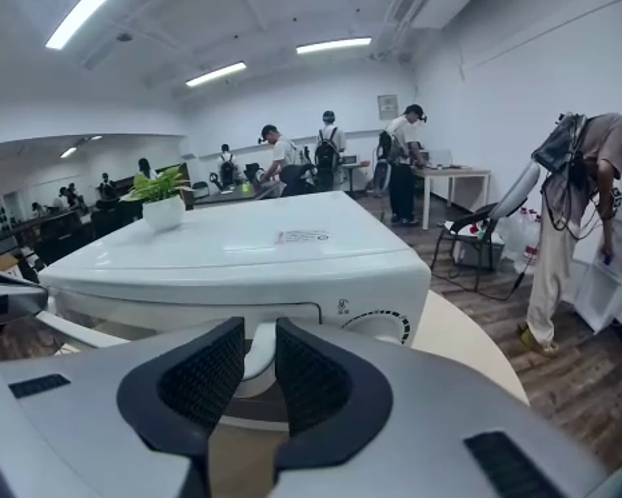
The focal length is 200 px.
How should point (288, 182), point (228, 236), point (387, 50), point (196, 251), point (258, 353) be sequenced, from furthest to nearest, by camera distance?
point (387, 50) → point (288, 182) → point (228, 236) → point (196, 251) → point (258, 353)

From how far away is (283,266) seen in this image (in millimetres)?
131

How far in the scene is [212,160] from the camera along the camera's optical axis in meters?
4.174

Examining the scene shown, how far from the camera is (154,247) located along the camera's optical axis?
172 mm

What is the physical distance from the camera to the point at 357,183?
4.116 m

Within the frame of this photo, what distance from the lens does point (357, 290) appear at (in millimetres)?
121

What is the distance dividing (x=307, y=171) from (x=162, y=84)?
4.244m

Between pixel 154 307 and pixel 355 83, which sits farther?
pixel 355 83

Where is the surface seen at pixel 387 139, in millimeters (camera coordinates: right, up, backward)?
(1030, 1342, -2364)

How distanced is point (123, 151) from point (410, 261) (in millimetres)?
5356

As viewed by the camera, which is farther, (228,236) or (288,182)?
(288,182)

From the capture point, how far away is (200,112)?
3.591 metres

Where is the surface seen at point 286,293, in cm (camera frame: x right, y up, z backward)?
(-1.4, -2.6, -12.1)

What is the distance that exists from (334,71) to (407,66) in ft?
5.272

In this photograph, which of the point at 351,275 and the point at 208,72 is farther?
the point at 208,72

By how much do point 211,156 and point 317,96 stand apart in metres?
2.805

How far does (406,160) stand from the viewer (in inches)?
97.97

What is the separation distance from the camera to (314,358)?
0.082 meters

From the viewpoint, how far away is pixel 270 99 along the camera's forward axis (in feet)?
11.621

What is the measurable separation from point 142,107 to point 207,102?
1.533 meters

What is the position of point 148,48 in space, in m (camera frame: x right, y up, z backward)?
(-2.315, 3.063, -1.533)

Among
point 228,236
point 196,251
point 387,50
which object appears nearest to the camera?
point 196,251

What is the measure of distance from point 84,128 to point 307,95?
4.182 meters
